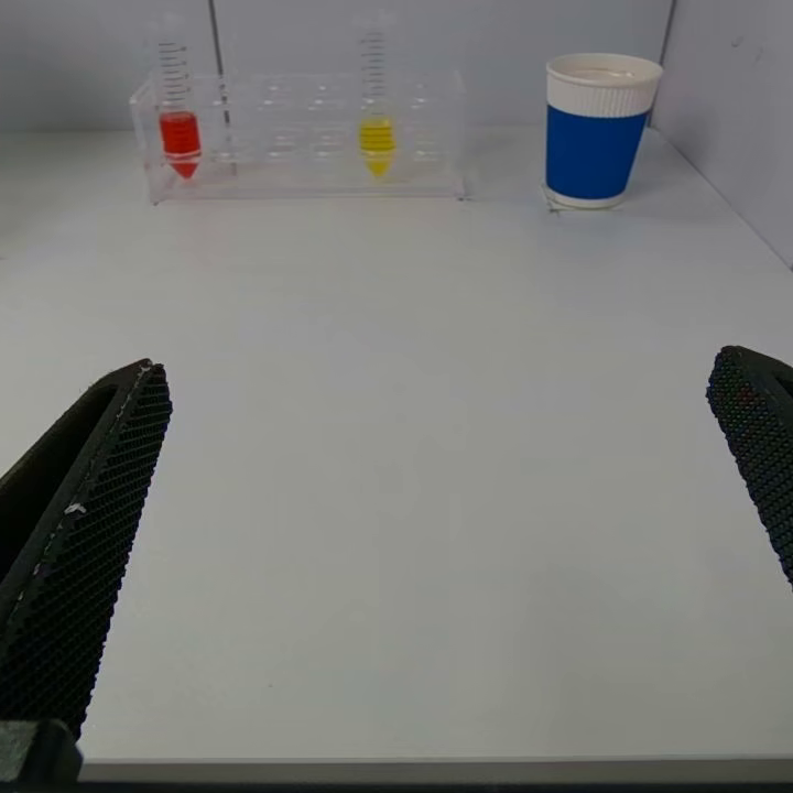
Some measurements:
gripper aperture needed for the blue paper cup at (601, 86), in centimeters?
6.2 centimeters
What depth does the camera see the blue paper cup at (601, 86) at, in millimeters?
455 millimeters
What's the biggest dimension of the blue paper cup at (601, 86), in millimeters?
111 millimeters
